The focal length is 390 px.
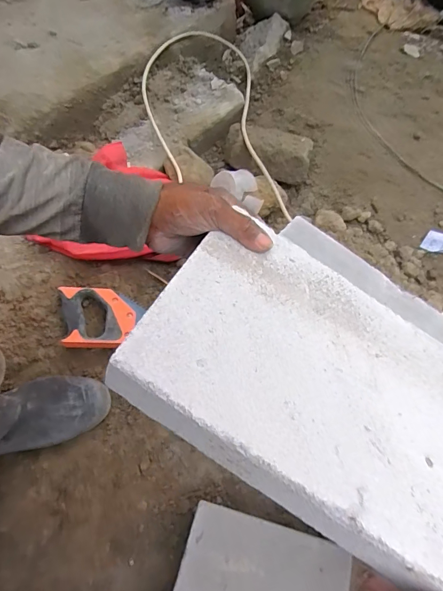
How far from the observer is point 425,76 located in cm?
103.5

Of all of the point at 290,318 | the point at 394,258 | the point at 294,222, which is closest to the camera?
the point at 290,318

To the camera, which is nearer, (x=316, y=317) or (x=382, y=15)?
(x=316, y=317)

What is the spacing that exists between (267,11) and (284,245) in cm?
95.4

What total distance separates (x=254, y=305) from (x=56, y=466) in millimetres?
441

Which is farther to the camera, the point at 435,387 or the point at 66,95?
the point at 66,95

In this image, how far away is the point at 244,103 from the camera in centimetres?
99.0

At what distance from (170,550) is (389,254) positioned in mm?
692

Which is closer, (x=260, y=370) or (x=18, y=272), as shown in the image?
(x=260, y=370)

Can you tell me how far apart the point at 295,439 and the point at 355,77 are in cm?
102.1

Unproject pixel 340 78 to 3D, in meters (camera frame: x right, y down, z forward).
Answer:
(0.300, -0.546, 1.010)

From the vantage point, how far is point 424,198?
895mm

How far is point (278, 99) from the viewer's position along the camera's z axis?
1.019 meters

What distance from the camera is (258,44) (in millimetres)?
1067

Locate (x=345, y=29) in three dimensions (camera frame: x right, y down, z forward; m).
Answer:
(0.342, -0.731, 1.108)

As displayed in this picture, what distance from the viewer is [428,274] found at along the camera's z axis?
82.4 cm

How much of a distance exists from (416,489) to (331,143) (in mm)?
842

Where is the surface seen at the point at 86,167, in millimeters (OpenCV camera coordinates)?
(-116, -109, 334)

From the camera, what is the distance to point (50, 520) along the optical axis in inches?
21.24

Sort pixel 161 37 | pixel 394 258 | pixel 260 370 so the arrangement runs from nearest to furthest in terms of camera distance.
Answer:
pixel 260 370
pixel 394 258
pixel 161 37

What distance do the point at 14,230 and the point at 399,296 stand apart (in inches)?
21.04

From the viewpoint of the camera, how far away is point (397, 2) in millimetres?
1164

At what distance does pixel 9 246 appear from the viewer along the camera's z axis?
0.743 metres
